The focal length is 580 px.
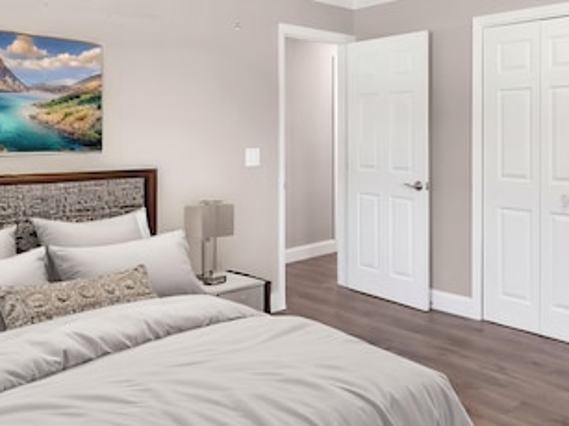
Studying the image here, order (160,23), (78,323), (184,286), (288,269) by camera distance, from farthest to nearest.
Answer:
(288,269) > (160,23) > (184,286) > (78,323)

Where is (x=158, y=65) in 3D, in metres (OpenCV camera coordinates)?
(-0.83, -0.97, 3.70)

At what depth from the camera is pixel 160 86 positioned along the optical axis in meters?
3.73

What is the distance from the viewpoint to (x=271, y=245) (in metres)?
4.57

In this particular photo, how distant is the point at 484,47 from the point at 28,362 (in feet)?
11.9

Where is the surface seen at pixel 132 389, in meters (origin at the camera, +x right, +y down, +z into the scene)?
(-0.48, 0.54, 1.89)

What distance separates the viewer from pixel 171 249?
311 cm

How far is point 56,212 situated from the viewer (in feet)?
10.5

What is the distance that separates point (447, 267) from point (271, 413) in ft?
10.3

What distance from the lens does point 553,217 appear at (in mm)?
4023

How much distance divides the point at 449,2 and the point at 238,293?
8.90 ft

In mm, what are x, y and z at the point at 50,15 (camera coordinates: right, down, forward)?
(-1335, -1127, 3179)

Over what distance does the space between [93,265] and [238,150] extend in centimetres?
169

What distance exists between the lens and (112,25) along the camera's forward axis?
3.44 metres

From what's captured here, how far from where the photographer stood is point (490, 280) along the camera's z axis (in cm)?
442

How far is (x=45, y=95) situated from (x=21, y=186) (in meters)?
0.53

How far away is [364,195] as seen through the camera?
507 centimetres

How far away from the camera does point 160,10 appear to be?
12.0 ft

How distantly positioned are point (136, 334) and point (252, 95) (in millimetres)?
2414

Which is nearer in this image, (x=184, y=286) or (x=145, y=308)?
(x=145, y=308)

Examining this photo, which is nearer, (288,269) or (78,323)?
(78,323)

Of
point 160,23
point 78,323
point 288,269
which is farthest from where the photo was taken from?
point 288,269
